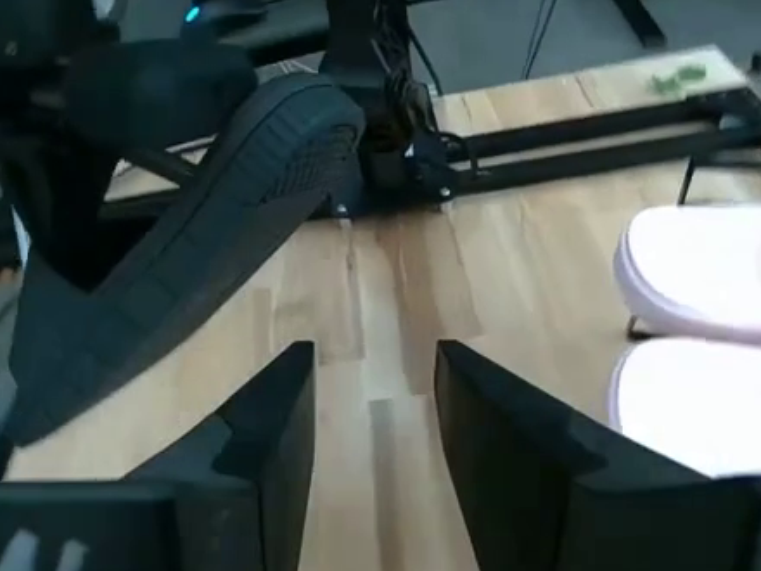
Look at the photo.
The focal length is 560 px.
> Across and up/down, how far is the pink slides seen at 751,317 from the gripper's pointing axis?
Right by 17.5cm / down by 5.2cm.
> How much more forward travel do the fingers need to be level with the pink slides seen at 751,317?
~12.6cm.
